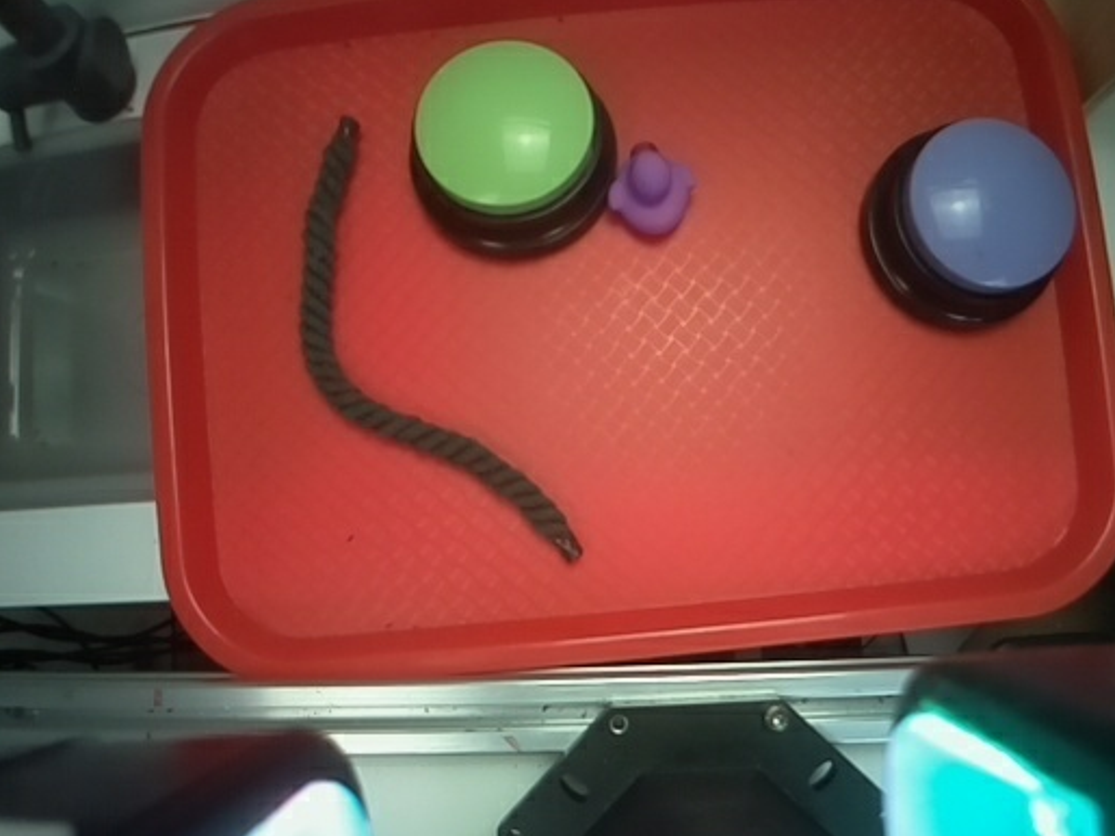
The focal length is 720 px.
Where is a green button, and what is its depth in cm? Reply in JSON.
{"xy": [507, 131], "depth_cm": 26.4}
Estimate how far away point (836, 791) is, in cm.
25.7
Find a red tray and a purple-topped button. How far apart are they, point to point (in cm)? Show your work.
Red tray: at (847, 529), depth ≈ 29.9 cm
Purple-topped button: at (973, 211), depth ≈ 27.3 cm
Gap across the image ≈ 13.3 cm
Depth gap = 29.9 − 27.3 = 2.6 cm
Distance = √(gap across the image² + depth gap²) = √(13.3² + 2.6²) = 13.6 cm
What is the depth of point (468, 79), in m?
0.264
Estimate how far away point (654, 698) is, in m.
0.281
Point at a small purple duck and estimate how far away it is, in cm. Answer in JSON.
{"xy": [652, 189], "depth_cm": 27.7}
